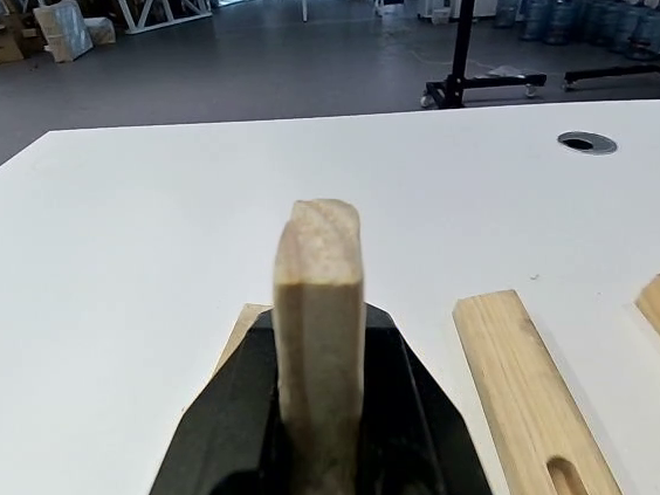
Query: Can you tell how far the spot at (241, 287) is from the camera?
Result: Roughly 24.5 cm.
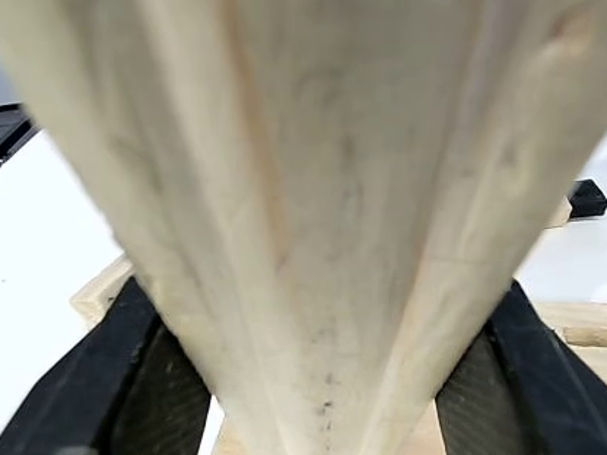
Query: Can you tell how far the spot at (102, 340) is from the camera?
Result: Roughly 6.4 cm.
